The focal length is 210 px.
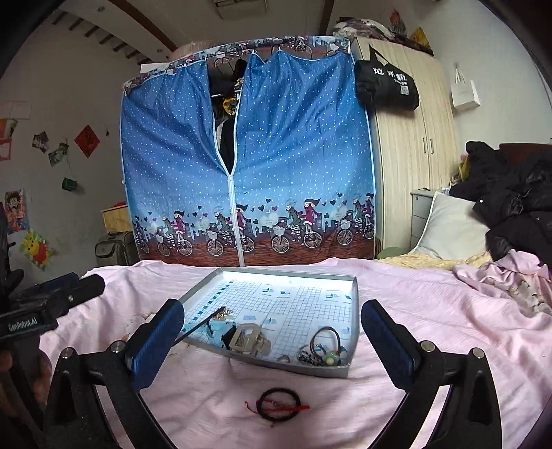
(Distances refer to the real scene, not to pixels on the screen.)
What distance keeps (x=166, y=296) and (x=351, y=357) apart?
0.446 meters

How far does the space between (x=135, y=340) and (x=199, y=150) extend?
1148mm

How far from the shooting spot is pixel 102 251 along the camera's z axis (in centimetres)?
114.3

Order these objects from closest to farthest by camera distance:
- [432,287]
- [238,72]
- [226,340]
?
[226,340], [432,287], [238,72]

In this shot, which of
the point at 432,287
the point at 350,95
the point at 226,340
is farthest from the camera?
the point at 350,95

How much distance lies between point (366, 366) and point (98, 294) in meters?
0.329

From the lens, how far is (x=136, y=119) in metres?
1.005

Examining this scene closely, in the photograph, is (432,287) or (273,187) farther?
(273,187)

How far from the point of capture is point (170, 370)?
26.1 cm

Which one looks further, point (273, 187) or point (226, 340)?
point (273, 187)

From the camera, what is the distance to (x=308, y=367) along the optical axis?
0.239 m

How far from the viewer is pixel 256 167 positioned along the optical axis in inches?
40.79

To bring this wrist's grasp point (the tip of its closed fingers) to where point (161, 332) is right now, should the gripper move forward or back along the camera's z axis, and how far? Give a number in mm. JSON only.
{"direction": "back", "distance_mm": 52}

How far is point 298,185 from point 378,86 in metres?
0.707

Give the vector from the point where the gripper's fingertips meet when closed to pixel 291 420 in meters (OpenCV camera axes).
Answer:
(0.020, 0.172, 0.051)

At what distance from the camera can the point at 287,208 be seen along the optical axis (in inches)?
41.67

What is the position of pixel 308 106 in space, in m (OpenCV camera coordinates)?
(0.190, -0.702, 0.937)

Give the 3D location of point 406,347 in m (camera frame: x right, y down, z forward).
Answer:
(0.051, 0.041, 0.062)

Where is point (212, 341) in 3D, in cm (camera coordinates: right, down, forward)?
(-9.7, 16.2, 30.3)

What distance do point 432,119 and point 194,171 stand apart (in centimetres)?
150.7

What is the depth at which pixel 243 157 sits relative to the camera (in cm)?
105.1

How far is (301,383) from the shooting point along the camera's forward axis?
0.235 metres

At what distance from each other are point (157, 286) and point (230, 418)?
0.437m

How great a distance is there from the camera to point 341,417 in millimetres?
173

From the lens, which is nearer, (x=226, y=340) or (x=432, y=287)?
(x=226, y=340)

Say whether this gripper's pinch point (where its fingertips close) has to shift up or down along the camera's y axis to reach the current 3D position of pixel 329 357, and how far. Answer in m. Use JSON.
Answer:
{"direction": "down", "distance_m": 0.128}

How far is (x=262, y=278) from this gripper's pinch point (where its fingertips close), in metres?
0.392
